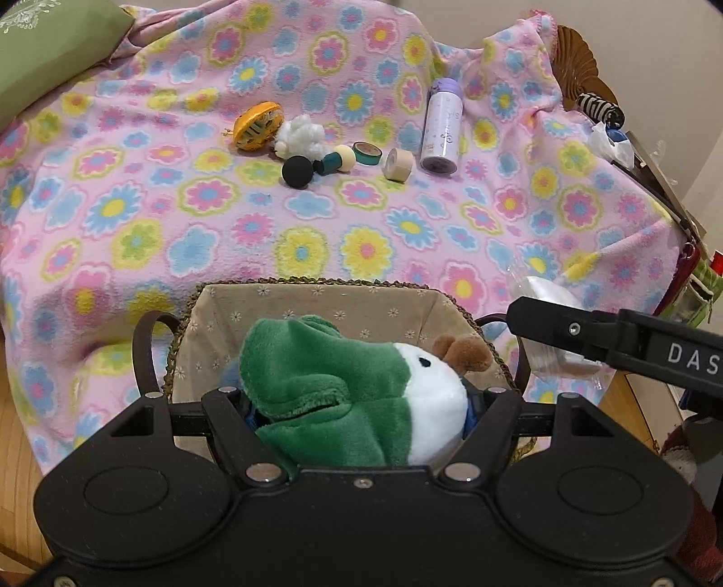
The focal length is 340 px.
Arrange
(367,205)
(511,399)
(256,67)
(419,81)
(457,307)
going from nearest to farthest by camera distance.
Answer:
(511,399) → (457,307) → (367,205) → (256,67) → (419,81)

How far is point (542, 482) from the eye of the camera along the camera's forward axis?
5.2 cm

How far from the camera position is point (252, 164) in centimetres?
38.9

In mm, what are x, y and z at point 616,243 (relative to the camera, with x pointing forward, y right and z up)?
(306, 289, 58)

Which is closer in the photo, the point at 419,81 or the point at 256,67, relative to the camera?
the point at 256,67

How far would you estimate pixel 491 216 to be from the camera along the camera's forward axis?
46.8 centimetres

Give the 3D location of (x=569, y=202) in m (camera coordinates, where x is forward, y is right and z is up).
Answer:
(0.400, 0.288, 0.130)

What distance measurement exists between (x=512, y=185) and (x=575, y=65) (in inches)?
16.44

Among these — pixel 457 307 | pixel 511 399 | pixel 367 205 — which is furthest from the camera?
pixel 367 205

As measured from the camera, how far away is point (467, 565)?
0.120ft

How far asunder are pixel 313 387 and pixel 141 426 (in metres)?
0.055

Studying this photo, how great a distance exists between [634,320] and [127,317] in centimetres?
32.7

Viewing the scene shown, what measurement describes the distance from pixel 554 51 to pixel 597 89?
0.198m

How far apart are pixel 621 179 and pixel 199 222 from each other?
50.1 cm

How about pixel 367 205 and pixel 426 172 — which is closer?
pixel 367 205

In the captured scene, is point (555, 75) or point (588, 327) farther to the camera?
point (555, 75)

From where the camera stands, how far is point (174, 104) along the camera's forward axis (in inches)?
15.62

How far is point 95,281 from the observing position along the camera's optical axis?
217 mm

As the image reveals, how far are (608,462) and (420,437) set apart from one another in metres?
0.056

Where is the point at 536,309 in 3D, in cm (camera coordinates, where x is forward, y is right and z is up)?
(12.5, 7.0, -0.6)

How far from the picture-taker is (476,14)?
455mm

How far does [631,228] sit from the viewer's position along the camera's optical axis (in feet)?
1.007

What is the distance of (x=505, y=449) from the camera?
6.8 centimetres
